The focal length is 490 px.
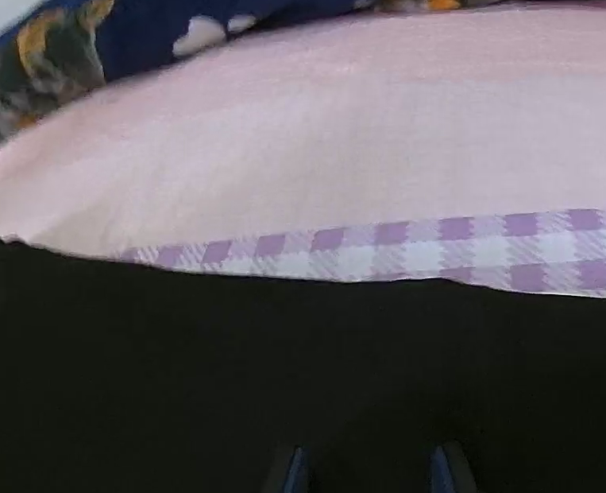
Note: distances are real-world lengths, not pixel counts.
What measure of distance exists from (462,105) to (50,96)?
0.383m

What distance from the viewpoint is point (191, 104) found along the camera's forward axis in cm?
33.6

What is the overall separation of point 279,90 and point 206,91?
2.66 inches

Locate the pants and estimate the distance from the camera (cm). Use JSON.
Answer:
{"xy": [295, 366], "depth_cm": 15.1}

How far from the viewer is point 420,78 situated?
0.896 feet

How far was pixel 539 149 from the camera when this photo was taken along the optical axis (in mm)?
202

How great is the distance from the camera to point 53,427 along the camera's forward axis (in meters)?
0.164

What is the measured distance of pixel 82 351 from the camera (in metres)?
0.187

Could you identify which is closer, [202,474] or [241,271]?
[202,474]

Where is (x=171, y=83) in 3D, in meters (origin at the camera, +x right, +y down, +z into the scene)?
(-0.109, -0.134, 0.377)

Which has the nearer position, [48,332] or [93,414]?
[93,414]

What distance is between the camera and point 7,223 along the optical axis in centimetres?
32.0

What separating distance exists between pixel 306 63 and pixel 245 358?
0.775 feet

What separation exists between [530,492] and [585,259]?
90 mm

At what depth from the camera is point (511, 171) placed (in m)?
0.196

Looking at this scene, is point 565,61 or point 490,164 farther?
point 565,61

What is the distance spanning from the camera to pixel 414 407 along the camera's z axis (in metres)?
0.128

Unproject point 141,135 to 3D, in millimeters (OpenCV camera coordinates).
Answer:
(-113, -80, 326)
